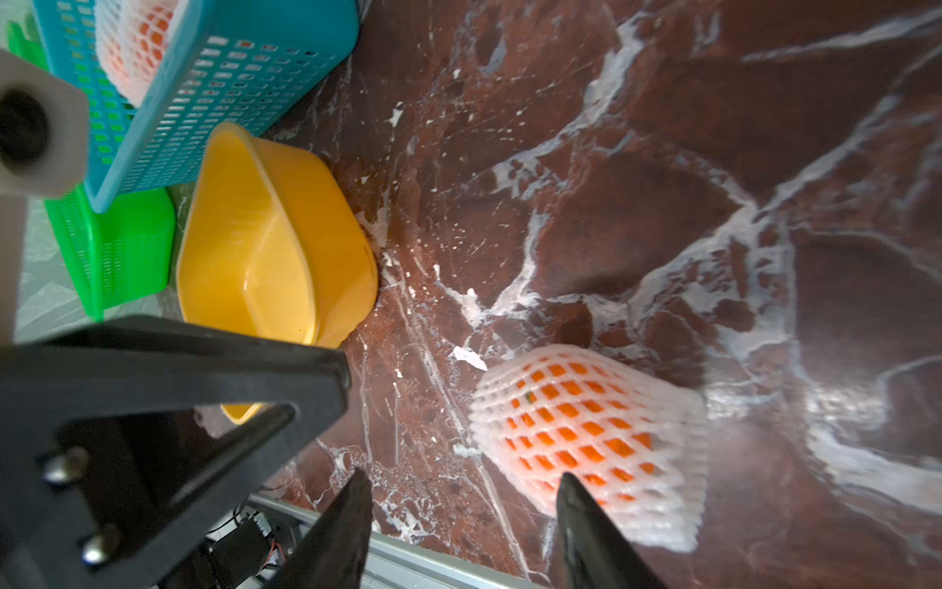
the yellow tub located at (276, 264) offset from the jaw tips along pointing direction = 24.5 cm
lateral correction for the blue basket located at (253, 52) = Left
the yellow tub side-to-side offset from the jaws = Left 18.7 cm
the blue basket z-depth = 18.7 cm
wrist frame vert delta from the gripper axis to the blue basket = Up 11.9 cm
